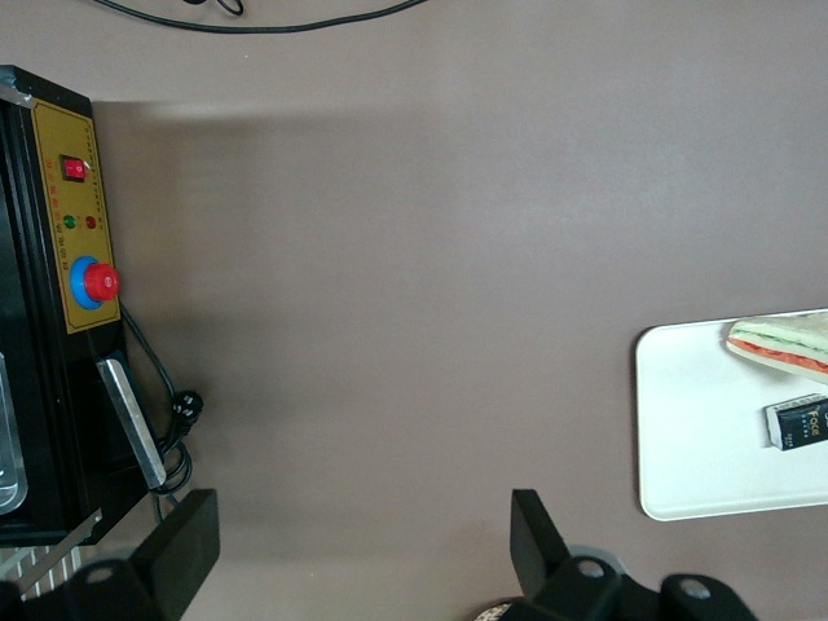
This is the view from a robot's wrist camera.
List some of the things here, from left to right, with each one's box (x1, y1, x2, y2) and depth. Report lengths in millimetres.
1. black yellow electric appliance: [0, 66, 147, 547]; 446 mm
2. white rectangular tray: [637, 320, 828, 520]; 615 mm
3. sandwich: [726, 312, 828, 384]; 532 mm
4. small black box: [766, 395, 828, 450]; 589 mm

